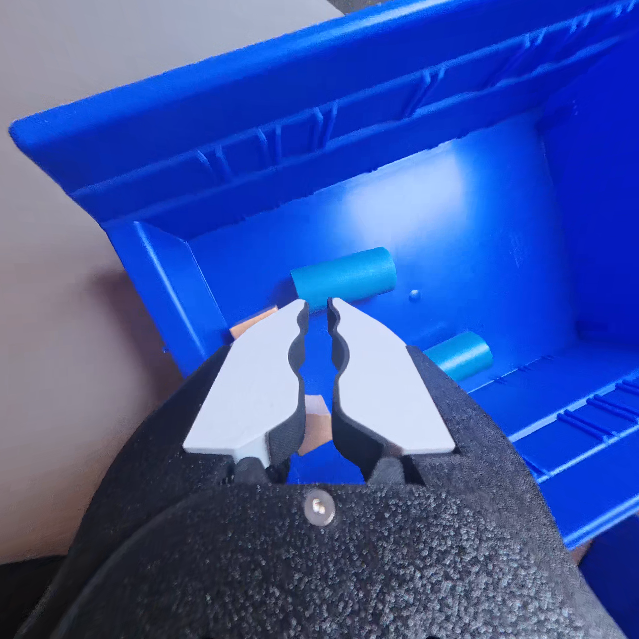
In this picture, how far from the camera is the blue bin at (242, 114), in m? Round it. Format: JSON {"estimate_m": 0.09}
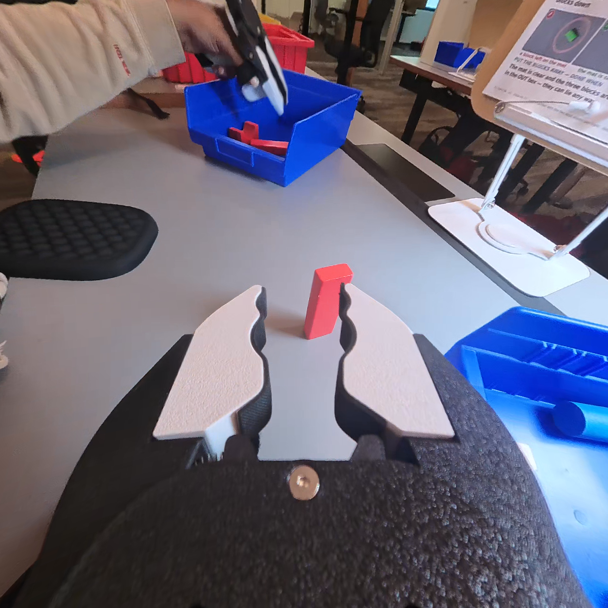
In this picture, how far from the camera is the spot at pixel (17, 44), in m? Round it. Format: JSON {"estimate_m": 0.29}
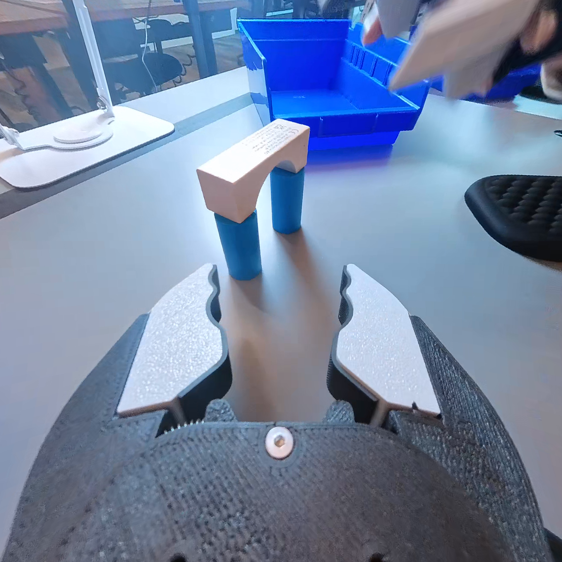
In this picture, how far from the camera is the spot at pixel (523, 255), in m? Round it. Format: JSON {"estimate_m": 0.23}
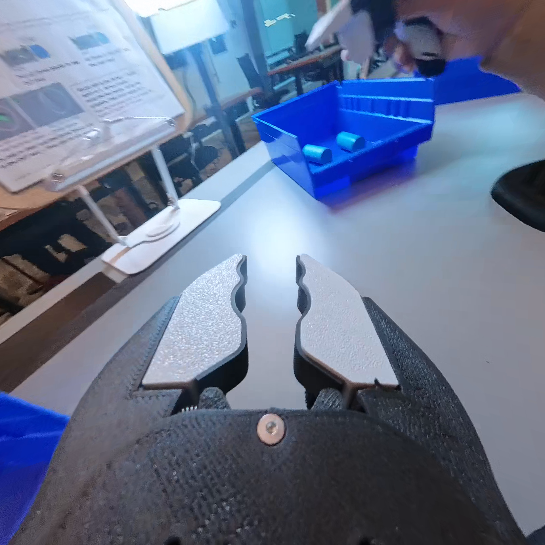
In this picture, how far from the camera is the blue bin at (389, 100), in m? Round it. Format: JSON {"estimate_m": 0.40}
